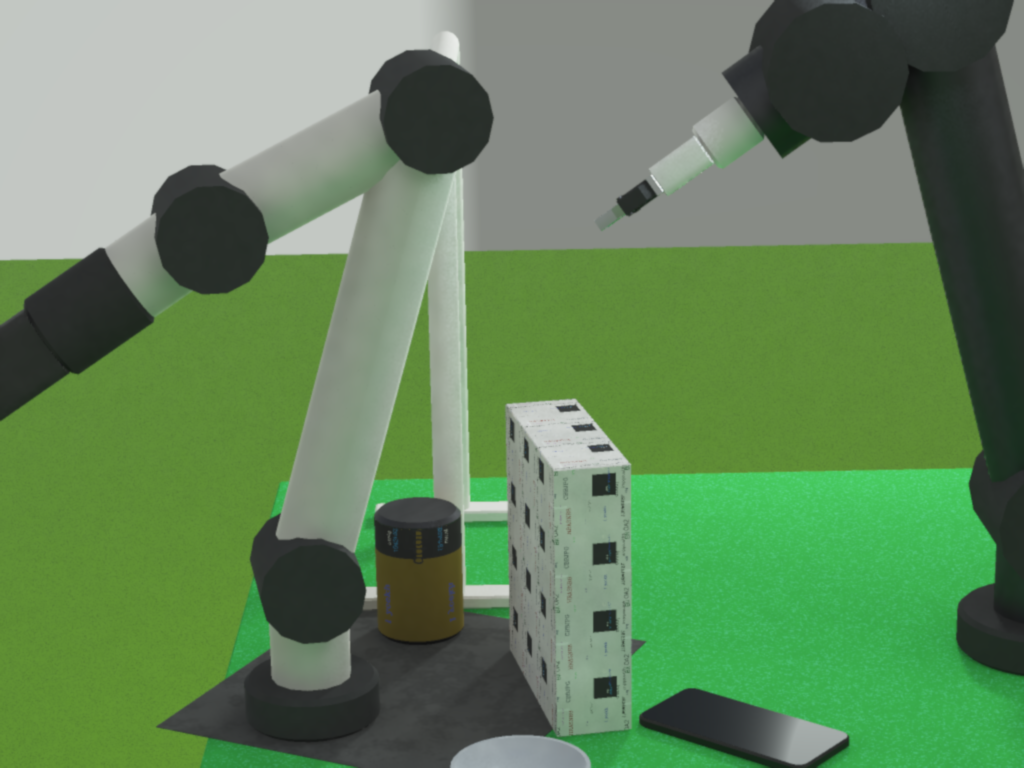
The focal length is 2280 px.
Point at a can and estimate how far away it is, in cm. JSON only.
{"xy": [419, 570], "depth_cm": 190.7}
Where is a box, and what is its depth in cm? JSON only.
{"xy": [570, 565], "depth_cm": 171.2}
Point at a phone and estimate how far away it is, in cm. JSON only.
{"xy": [744, 730], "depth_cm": 173.8}
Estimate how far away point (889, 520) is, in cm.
221.4
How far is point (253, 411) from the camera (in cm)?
484.7
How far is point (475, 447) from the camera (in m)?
4.577
